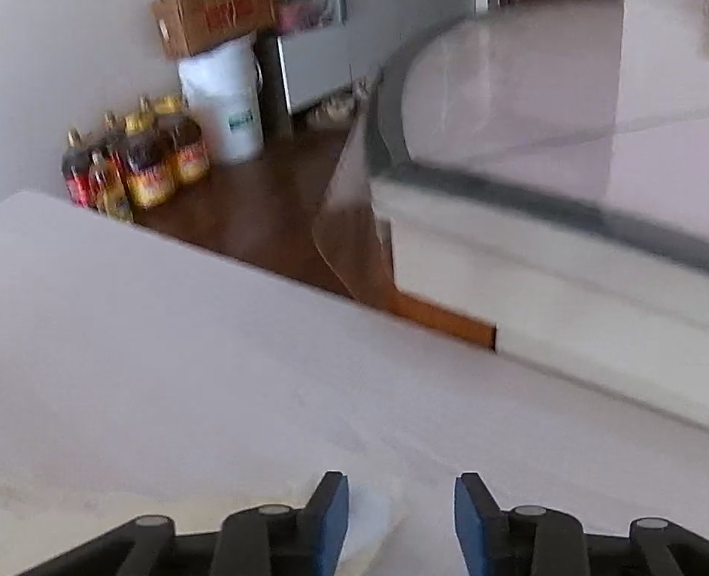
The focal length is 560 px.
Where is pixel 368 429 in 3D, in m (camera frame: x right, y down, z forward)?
(0.005, 0.059, 0.230)

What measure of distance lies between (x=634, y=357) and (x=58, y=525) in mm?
247

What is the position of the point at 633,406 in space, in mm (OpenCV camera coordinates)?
(120, 49, 217)

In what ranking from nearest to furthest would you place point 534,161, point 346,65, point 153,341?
point 534,161 → point 153,341 → point 346,65

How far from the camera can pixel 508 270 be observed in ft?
0.673

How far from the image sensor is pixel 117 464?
9.02 inches

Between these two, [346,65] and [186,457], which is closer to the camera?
[186,457]

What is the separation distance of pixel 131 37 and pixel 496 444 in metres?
2.042

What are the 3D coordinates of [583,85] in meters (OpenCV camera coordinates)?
(0.122, -0.115, 0.275)

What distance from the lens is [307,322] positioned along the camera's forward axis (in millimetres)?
290

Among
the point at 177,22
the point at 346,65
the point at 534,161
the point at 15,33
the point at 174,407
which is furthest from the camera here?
the point at 346,65

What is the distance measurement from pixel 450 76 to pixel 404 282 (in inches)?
4.90

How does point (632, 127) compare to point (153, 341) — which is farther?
point (153, 341)

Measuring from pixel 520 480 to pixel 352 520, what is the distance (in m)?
0.067

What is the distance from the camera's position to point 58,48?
1.593 meters

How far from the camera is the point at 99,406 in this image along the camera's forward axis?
0.260 meters

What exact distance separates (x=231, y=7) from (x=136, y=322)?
1.831 m

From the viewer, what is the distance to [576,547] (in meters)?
0.078

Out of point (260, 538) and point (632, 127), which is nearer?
point (260, 538)

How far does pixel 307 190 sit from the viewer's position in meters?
1.815

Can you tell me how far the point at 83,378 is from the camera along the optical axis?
0.278 meters

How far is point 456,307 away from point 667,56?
0.893 ft

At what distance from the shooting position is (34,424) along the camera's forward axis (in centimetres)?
25.4
